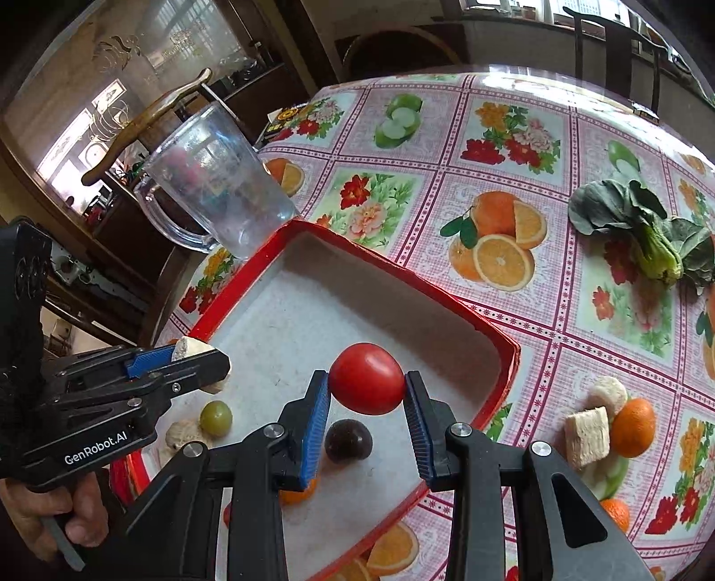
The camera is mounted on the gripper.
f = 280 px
The point at (551, 459) lies at roughly 0.06 meters from the camera.
The camera is separated from the point at (461, 182) by 0.21 meters.
The point at (482, 151) has a depth from the camera of 0.21 meters.
The point at (309, 512) is at a depth of 0.14 meters.
The front-to-back separation from the point at (441, 445) back to the point at (275, 91) is 0.94 meters.
From the lens, the point at (417, 162) is about 0.23 meters away.
